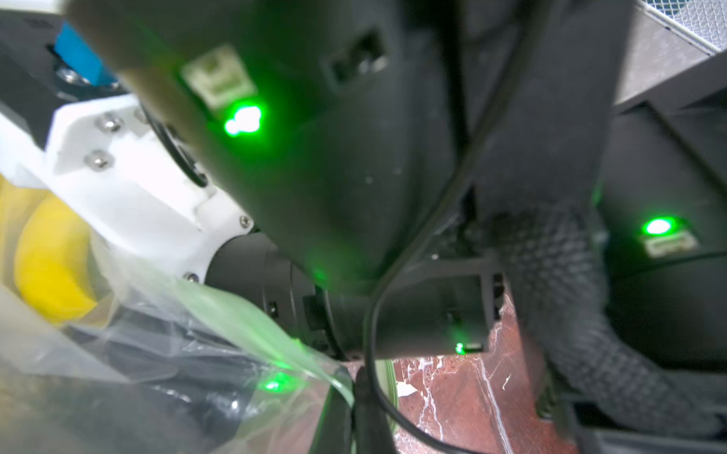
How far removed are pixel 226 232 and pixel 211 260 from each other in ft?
0.04

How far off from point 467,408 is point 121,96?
0.27 metres

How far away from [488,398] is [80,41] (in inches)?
12.07

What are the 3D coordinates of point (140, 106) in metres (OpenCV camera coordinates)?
(-0.075, -0.038, 0.088)

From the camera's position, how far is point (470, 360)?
24.2 centimetres

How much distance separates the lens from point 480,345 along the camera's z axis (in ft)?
0.28

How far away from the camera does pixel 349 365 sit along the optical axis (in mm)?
98

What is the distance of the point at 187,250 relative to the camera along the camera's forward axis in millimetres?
105

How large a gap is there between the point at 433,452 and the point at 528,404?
0.10 metres

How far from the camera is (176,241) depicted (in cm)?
10.3

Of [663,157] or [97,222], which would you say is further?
[97,222]

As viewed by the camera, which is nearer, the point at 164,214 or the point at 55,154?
the point at 55,154

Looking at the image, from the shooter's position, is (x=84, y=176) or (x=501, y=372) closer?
(x=84, y=176)

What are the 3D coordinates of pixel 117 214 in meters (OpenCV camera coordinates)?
(-0.086, -0.004, 0.091)

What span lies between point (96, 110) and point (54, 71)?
17mm

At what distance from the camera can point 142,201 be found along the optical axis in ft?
0.32

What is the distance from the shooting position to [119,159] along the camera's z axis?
3.60 inches

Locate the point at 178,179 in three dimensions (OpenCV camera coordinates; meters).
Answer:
(-0.072, -0.017, 0.103)

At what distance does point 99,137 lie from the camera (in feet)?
0.28

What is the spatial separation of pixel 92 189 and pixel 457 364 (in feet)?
0.85

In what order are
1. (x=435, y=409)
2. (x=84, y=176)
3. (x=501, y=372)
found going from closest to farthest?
(x=84, y=176)
(x=435, y=409)
(x=501, y=372)

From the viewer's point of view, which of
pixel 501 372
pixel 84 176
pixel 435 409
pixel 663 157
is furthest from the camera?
pixel 501 372

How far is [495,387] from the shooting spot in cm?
23.6
